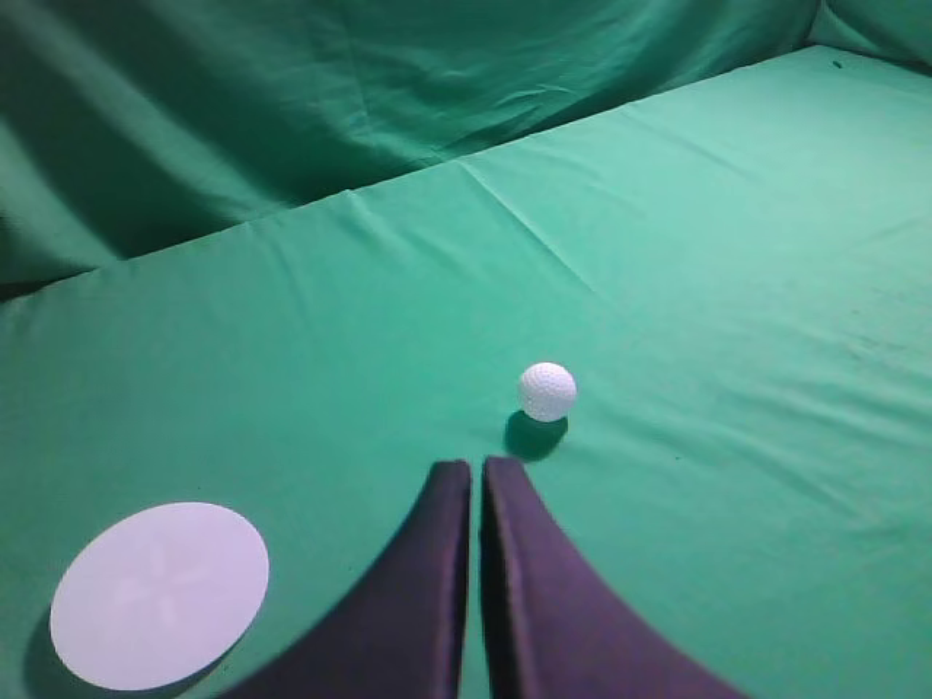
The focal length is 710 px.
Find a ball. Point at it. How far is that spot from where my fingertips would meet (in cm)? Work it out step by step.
Where the fingertips would meet: pixel (479, 513), depth ≈ 12.0 cm
Ball: pixel (548, 386), depth ≈ 46.3 cm
Ahead = object depth - fingertip depth = 46.3 - 12.0 = 34.3 cm
Right of the fingertips ≈ 5.1 cm
Down from the fingertips ≈ 0.8 cm
Distance = sqrt(ahead^2 + right^2 + down^2) = sqrt(34.3^2 + 5.1^2 + 0.8^2) = 34.7 cm
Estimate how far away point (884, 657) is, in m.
0.35
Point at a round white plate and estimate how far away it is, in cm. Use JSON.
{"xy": [163, 590], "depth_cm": 41.3}
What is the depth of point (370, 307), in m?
0.61
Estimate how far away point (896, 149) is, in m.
0.72
